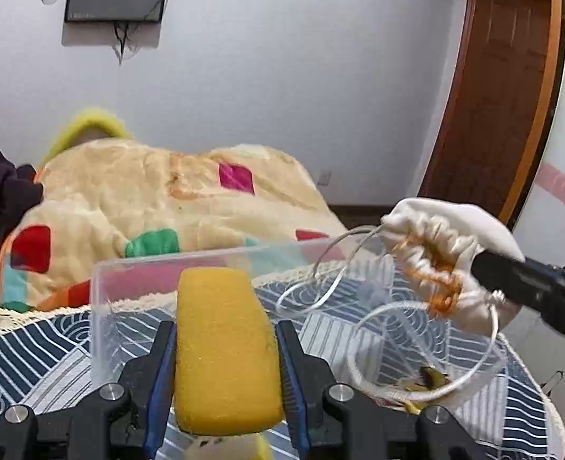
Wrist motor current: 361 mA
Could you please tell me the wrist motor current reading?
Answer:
It is 361 mA.
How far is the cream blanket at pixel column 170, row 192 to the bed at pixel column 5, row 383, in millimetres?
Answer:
Roughly 508 mm.
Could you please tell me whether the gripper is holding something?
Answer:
Yes, it is.
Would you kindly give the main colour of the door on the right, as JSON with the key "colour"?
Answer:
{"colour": "brown"}
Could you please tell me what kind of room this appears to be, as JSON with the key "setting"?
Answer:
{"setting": "bedroom"}
